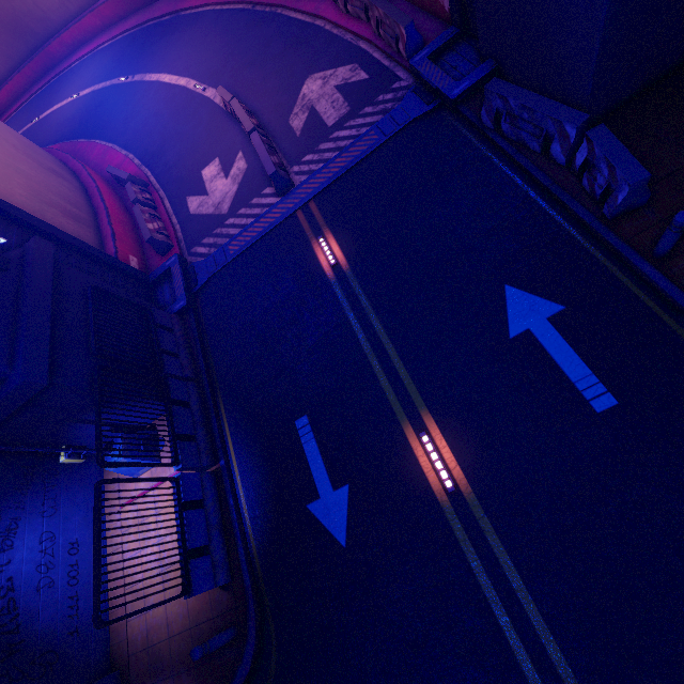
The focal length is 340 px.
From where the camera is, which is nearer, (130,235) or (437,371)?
(437,371)

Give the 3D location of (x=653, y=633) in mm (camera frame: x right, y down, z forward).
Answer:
(4416, 4128, 4848)

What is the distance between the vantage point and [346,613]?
6660mm

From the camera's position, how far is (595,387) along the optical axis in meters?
6.03

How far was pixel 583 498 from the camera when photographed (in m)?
5.64

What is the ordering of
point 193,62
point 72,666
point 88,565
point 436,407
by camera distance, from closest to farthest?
point 436,407 → point 72,666 → point 88,565 → point 193,62

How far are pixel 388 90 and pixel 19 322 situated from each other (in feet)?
38.7

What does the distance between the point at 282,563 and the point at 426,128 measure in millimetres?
11632

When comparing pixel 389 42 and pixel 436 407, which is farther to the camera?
pixel 389 42

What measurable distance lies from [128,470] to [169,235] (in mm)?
8775

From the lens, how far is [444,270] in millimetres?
8000

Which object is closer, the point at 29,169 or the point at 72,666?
the point at 72,666

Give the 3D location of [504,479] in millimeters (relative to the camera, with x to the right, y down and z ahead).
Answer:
(2954, 2489, 6199)

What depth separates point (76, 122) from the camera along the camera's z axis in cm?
2358

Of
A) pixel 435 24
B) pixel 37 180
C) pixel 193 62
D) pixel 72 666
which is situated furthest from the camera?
pixel 193 62

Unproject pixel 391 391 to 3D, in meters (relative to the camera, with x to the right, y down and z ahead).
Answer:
(1.11, 1.11, 7.65)

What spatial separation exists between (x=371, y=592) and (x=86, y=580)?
25.4 ft

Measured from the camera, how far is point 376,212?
371 inches

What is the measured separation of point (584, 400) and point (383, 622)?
5.47m

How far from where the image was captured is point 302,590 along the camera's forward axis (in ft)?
23.5

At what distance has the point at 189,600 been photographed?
8.05m

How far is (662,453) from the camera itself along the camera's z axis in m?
5.39

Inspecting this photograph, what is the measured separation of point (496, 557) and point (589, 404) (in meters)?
3.11
